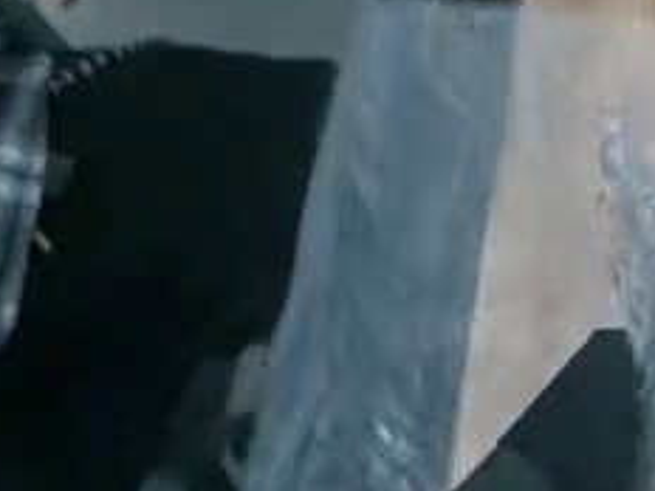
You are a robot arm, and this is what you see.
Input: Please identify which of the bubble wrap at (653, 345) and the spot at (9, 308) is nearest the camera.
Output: the bubble wrap at (653, 345)
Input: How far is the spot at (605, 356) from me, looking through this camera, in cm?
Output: approximately 9 centimeters
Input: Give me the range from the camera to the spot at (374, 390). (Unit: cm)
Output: approximately 29 centimeters
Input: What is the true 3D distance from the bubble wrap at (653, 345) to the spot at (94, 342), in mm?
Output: approximately 479 millimeters
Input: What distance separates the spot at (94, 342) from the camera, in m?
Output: approximately 0.54 meters
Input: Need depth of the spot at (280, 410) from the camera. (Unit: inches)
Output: approximately 12 inches
